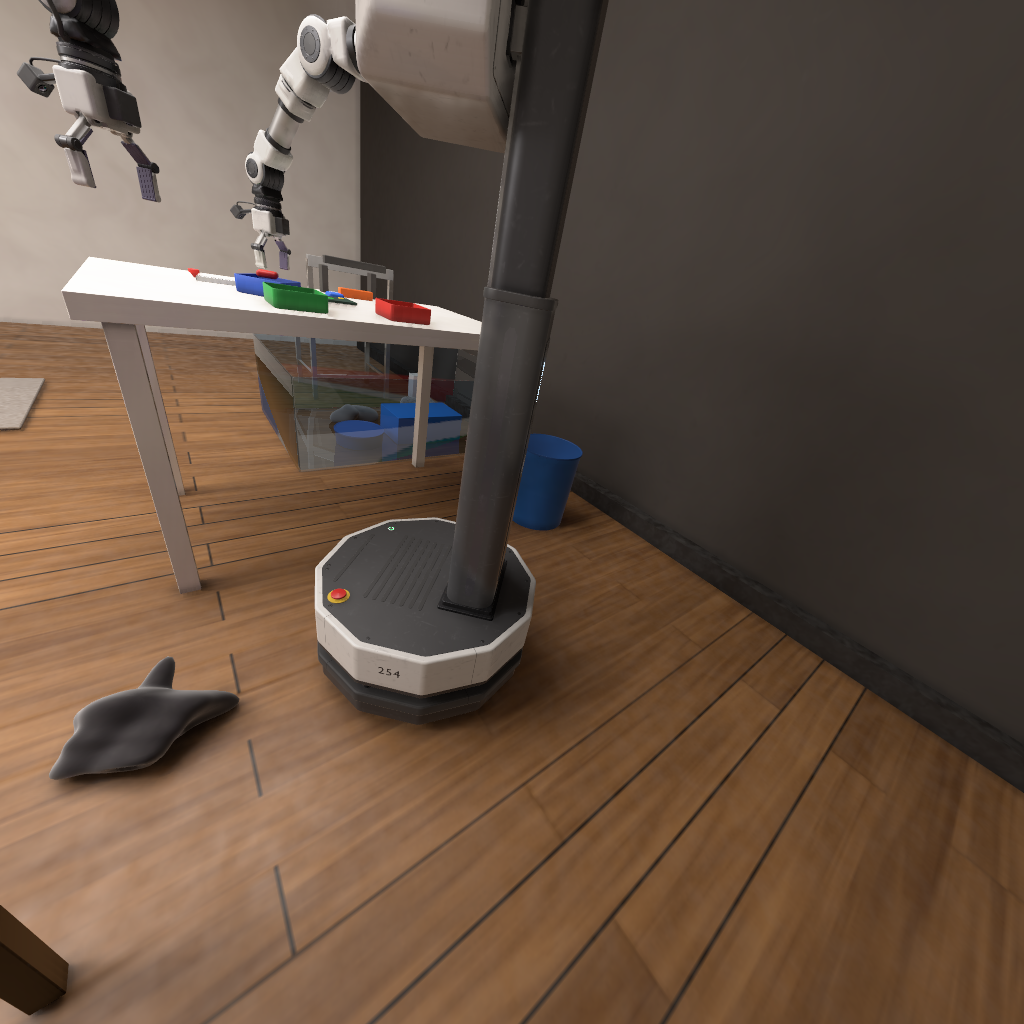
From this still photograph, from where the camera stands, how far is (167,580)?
47.31 inches

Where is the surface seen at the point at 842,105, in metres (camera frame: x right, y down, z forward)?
(0.983, -1.209, 1.203)

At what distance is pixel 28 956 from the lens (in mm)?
495

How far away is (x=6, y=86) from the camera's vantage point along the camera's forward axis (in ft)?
8.374

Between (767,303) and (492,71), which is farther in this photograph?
(767,303)

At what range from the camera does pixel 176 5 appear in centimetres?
277.4

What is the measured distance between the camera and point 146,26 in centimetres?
274.4

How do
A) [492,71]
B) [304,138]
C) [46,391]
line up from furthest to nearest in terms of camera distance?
[304,138] > [46,391] > [492,71]

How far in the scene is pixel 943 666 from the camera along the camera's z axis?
4.081 feet

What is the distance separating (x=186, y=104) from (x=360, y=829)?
15.643ft

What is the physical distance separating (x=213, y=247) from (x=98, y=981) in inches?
179.78

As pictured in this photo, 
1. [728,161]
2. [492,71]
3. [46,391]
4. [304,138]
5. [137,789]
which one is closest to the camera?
[492,71]

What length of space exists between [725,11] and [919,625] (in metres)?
2.145

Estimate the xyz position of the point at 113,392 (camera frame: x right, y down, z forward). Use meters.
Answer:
(-2.245, -0.673, 2.279)

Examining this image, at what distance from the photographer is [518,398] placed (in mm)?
708

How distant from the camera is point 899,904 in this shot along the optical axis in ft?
2.717

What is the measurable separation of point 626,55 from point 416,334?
1641 mm

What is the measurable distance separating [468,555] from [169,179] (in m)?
4.332

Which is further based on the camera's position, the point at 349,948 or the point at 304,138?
the point at 304,138

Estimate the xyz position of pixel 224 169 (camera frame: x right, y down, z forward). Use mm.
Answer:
(-2332, -2778, 3280)

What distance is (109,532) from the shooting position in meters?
1.329

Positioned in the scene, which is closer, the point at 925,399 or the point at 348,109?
the point at 925,399

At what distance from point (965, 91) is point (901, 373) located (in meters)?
0.678
